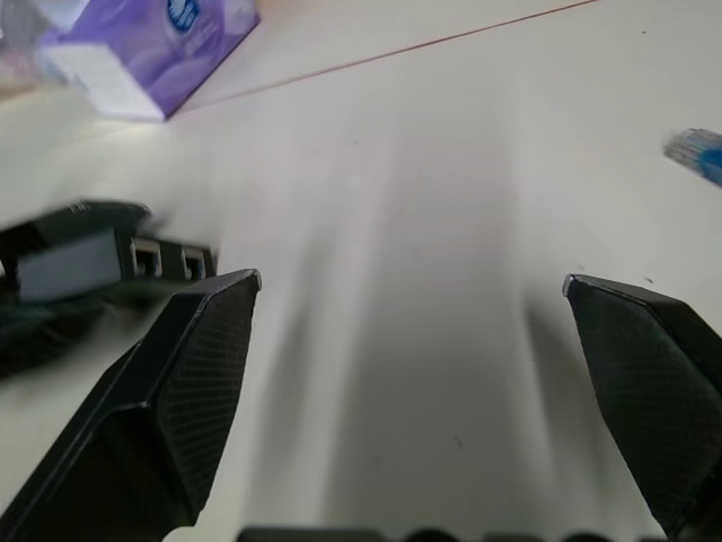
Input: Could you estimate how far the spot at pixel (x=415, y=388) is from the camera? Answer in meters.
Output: Roughly 0.133 meters
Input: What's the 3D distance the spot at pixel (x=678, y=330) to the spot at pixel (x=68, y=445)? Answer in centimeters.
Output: Roughly 8.8 centimeters
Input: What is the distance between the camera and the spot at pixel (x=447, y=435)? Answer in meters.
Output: Roughly 0.122 meters
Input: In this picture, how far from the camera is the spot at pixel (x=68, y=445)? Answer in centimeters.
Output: Roughly 5.6 centimeters
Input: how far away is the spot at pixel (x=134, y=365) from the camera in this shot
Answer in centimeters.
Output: Roughly 6.4 centimeters
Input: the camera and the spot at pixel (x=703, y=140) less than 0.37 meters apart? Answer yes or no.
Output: Yes
